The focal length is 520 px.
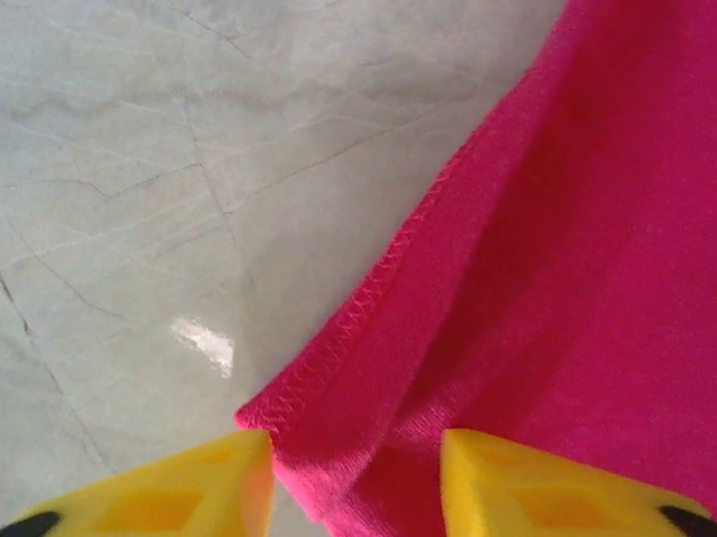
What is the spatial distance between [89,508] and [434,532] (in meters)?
0.067

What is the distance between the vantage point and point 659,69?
87mm

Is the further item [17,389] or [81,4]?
[17,389]

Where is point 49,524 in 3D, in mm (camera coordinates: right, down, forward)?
(-37, 30, 61)

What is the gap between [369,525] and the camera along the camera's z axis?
0.103m

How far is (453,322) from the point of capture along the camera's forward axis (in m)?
0.097

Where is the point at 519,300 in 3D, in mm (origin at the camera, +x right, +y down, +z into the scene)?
(30, 6, 97)

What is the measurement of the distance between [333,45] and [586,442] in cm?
8.8

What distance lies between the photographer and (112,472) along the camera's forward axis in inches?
4.50

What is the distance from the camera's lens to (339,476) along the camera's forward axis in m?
0.100

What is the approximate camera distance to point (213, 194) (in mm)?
97

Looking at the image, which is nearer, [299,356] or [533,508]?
[533,508]

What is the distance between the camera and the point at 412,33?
0.288 feet

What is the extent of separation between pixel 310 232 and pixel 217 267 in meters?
0.020

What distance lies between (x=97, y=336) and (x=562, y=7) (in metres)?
0.106

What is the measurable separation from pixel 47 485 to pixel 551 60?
13.6cm

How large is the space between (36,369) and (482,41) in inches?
4.31

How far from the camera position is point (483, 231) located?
0.094 meters

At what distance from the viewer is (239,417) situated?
105 mm

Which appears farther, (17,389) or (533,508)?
(17,389)

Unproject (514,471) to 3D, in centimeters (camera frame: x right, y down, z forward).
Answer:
(2.2, 2.9, 7.4)
